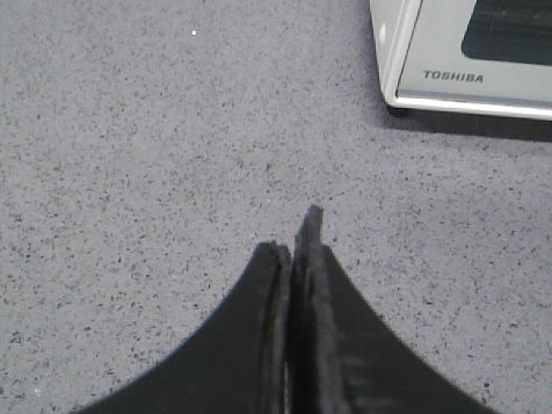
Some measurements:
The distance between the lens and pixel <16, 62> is 44.0 cm.
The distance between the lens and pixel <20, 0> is 49.7 cm.
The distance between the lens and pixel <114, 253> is 33.1 cm.
